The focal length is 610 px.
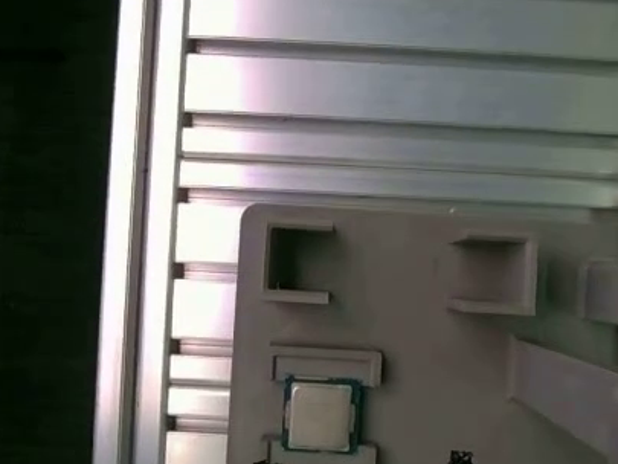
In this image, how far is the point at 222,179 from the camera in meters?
0.320

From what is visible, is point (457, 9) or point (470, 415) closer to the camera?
point (470, 415)

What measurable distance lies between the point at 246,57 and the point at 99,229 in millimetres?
932

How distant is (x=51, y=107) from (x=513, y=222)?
3.605 ft

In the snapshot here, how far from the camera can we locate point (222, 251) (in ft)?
1.041

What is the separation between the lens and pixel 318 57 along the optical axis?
324mm

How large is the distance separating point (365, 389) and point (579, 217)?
0.475 feet

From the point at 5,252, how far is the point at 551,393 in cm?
115.8

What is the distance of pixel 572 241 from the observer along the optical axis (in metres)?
0.307

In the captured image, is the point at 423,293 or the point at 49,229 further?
the point at 49,229

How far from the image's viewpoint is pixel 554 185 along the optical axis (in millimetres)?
315

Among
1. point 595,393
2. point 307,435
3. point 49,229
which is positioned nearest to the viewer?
point 595,393

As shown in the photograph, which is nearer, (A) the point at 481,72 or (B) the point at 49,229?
(A) the point at 481,72

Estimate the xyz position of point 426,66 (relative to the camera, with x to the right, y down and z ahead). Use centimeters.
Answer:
(6.3, -8.8, 32.1)

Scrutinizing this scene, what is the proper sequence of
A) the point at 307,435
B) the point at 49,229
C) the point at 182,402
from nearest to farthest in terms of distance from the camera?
the point at 307,435
the point at 182,402
the point at 49,229

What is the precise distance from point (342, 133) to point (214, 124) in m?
0.068

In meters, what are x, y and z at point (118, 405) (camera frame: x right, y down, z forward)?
(-0.098, 0.090, 0.312)

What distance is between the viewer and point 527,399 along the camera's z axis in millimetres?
277

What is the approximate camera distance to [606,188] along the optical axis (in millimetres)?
314

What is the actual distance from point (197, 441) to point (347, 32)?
22.9 centimetres

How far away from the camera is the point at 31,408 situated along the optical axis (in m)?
1.156

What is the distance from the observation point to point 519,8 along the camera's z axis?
32.1 centimetres

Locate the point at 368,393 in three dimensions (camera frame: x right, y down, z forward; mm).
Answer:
(30, 82, 304)
